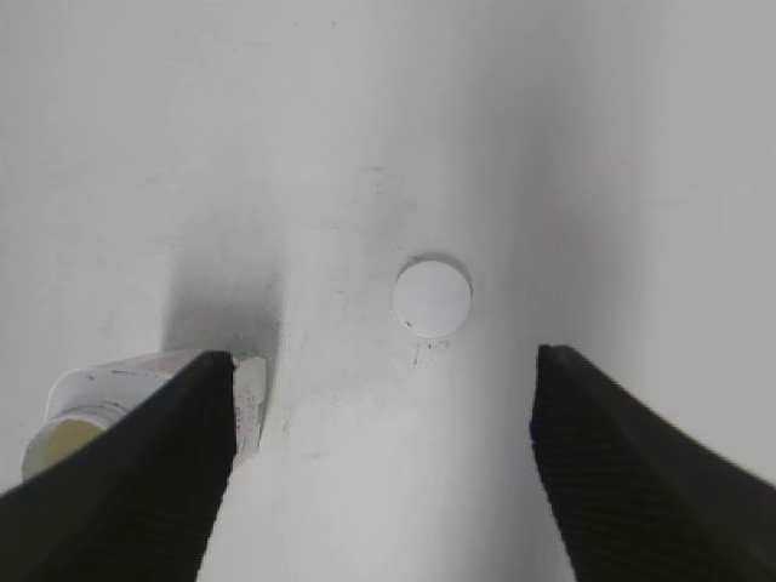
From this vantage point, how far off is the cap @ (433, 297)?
Roughly 11.7in.
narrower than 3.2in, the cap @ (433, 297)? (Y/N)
Y.
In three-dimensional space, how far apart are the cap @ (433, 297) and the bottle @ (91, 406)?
Roughly 6.2in.
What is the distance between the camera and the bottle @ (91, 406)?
Roughly 8.0in.
